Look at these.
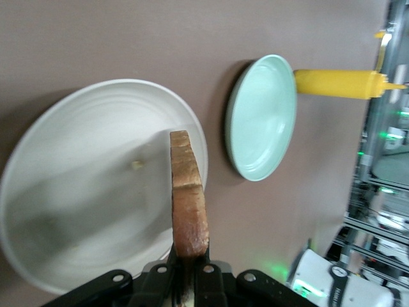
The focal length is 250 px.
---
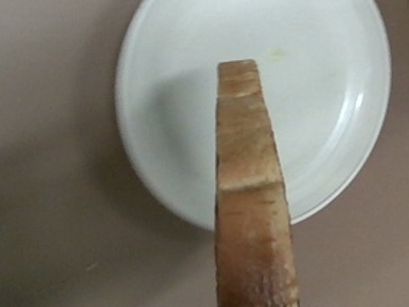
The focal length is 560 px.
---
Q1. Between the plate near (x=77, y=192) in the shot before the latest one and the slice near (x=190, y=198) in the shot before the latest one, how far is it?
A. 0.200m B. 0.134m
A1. B

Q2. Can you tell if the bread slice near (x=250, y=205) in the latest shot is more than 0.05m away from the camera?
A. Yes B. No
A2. A

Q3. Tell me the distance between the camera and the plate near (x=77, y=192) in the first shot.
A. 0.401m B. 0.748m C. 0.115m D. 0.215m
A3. D

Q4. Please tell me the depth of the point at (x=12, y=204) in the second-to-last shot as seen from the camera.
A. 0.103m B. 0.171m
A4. B

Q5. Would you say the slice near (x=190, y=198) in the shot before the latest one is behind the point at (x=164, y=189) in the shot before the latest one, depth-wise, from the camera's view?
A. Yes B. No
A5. B

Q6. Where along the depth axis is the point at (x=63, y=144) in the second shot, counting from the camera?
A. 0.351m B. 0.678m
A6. A

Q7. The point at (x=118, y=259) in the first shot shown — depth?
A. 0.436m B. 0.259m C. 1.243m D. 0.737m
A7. B

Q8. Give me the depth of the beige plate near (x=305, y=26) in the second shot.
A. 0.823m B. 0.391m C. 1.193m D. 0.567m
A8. B

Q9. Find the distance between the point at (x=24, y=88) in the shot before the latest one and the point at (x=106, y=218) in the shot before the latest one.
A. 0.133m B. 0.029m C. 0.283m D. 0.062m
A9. A

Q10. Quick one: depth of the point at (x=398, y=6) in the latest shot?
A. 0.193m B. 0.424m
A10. B

